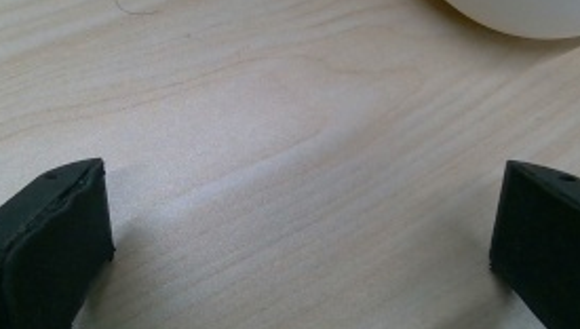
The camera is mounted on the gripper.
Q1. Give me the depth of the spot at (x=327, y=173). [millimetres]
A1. About 110 mm.

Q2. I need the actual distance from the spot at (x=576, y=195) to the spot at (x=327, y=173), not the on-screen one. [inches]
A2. Best guess: 2.0 in.

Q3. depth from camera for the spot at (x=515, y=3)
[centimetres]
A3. Somewhere near 12.2 cm.

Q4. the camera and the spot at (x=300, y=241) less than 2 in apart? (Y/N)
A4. N.

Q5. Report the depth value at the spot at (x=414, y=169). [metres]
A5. It's about 0.112 m away.

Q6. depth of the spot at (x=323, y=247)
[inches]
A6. Its depth is about 4.0 in.

